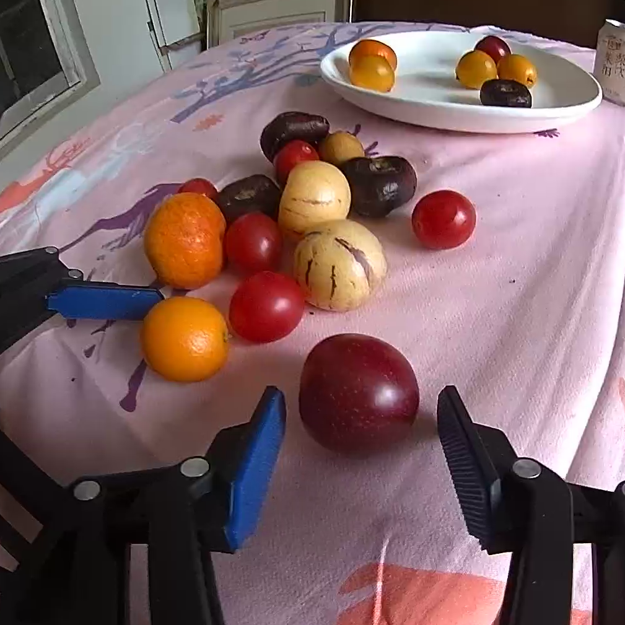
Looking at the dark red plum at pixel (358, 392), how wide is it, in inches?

I'd estimate 1.5 inches.

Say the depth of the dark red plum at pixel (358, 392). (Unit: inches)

Looks like 4.2 inches.

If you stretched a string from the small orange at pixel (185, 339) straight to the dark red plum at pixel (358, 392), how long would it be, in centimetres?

7.1 centimetres

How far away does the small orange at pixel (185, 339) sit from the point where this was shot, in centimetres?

It's 13.2 centimetres away.

